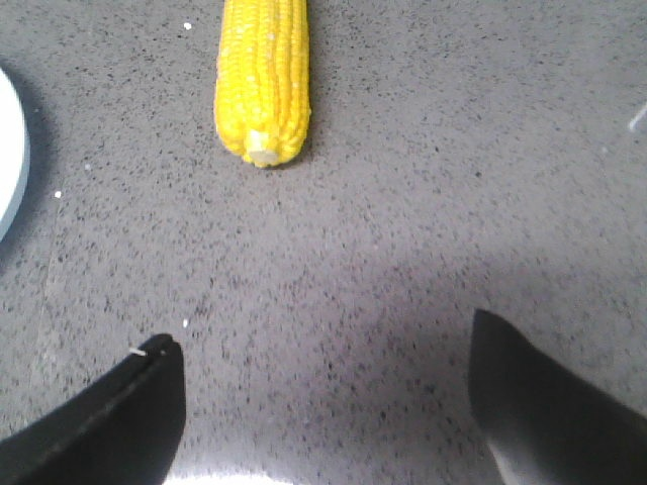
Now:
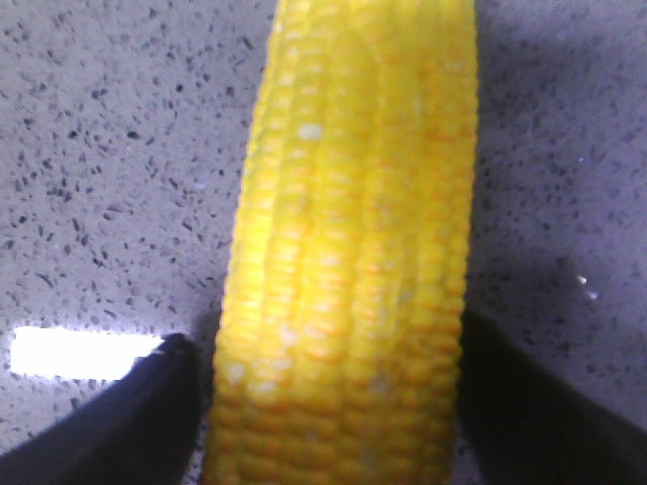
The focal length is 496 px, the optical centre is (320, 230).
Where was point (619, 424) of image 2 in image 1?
on the gripper
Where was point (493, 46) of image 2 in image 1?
out of view
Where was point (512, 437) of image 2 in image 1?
on the gripper
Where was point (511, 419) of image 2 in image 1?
on the gripper
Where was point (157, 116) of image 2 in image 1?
[188, 32]
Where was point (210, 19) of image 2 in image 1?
out of view
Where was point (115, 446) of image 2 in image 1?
on the gripper
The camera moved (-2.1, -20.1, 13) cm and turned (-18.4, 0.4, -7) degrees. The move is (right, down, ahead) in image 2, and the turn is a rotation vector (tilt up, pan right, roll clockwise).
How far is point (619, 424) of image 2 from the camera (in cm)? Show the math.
Same point in image 1: it moves with the camera, so can't triangulate
Estimated depth ≈ 7.4 cm
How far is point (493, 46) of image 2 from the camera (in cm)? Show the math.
Same point in image 1: out of view, so can't triangulate
Estimated depth ≈ 13.4 cm
